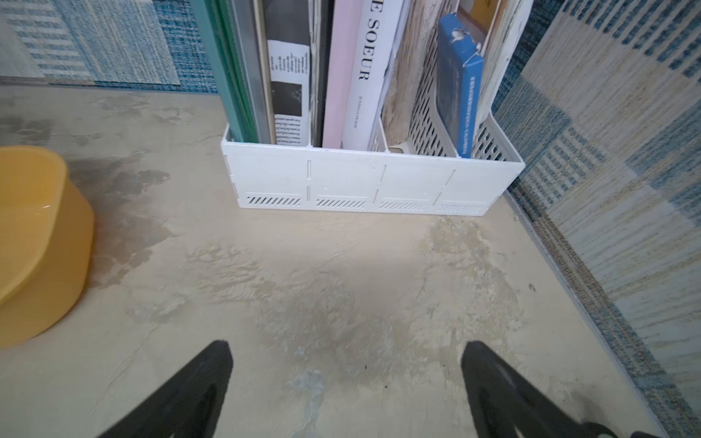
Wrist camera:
Need the farther of point [136, 367] and point [172, 152] from the camera. Use a full sentence.
Depth comparison of point [136, 367] and point [172, 152]: the farther is point [172, 152].
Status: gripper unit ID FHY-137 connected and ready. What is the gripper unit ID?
The gripper unit ID is FHY-137.
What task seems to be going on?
The gripper may be about to handle the books or their holder, though it isn't holding anything yet.
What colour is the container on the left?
The container on the left is yellow.
At what distance from the camera does the white file organizer at [371, 181] appear? Use a full sentence.
Judging by eye, the white file organizer at [371, 181] is 28.4cm from the camera.
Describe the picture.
Two dark gripper fingers reach over a worn beige surface towards a white basket of upright books and folders, with a yellow container to the left and blue and beige patterned material behind.
Does point [106, 68] appear deeper in the image than point [334, 156]? Yes or no?
yes
